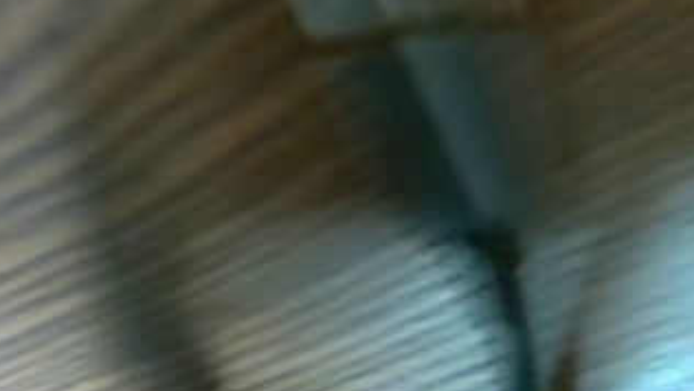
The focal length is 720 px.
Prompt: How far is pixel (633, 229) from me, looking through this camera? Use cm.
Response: Roughly 7.4 centimeters from the viewpoint.

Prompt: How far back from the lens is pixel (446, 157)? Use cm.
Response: Approximately 7.2 centimeters.

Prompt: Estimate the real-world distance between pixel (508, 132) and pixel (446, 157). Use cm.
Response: Looks like 0.7 centimeters.

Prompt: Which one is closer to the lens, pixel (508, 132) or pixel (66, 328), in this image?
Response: Should be pixel (508, 132).

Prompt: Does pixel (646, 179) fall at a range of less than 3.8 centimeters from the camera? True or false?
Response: false

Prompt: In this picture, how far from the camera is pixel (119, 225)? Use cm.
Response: 8.1 centimeters or so.

